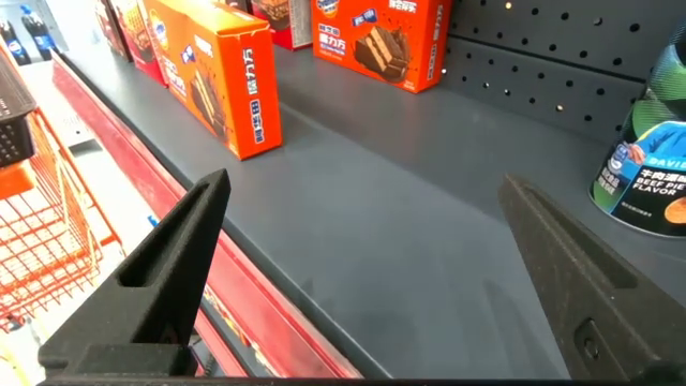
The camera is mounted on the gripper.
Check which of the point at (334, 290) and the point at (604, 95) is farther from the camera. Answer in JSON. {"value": "point at (604, 95)"}
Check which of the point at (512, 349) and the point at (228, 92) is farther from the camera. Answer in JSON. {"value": "point at (228, 92)"}
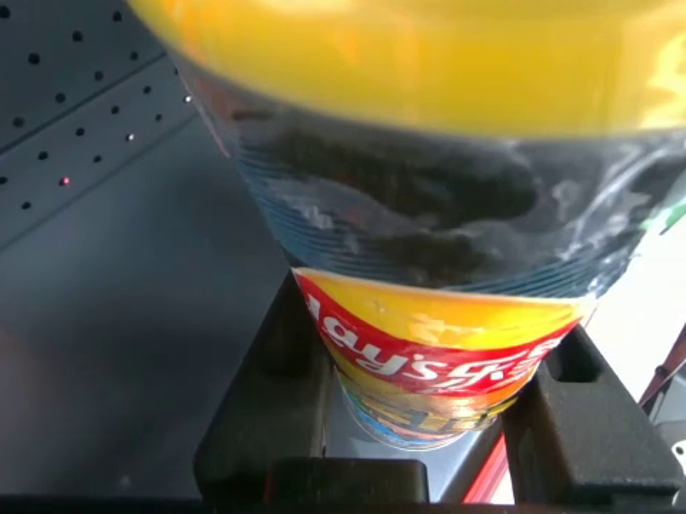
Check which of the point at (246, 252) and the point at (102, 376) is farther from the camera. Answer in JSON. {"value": "point at (246, 252)"}
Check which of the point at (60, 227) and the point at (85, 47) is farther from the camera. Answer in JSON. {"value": "point at (60, 227)"}
